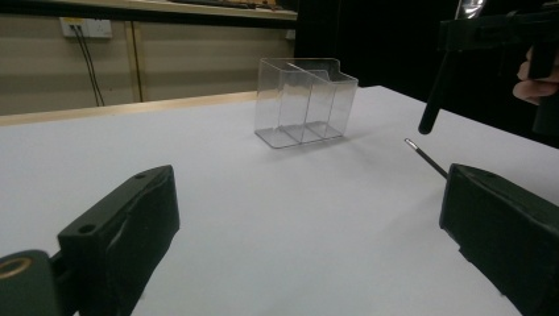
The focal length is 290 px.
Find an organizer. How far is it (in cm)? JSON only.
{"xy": [305, 90], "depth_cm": 34.3}
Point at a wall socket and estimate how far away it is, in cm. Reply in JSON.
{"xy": [94, 26], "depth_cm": 118.8}
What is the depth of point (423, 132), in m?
0.257
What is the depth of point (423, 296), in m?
0.204
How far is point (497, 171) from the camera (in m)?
0.387
